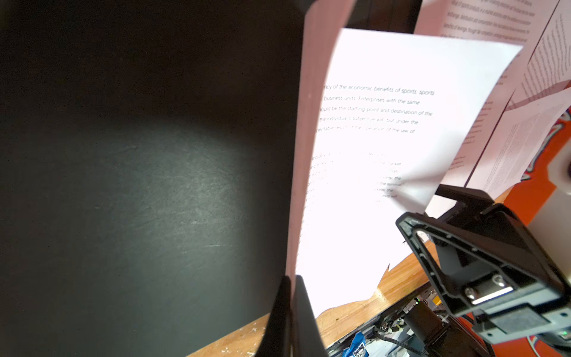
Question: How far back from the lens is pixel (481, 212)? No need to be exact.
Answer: 19 cm.

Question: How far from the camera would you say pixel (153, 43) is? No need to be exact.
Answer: Roughly 8 cm.

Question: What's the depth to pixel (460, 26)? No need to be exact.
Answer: The depth is 16 cm.

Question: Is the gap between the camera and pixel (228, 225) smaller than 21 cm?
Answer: Yes.

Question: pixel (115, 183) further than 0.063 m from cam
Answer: Yes.

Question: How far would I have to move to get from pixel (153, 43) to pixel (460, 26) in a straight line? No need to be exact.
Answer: Roughly 21 cm in a straight line.

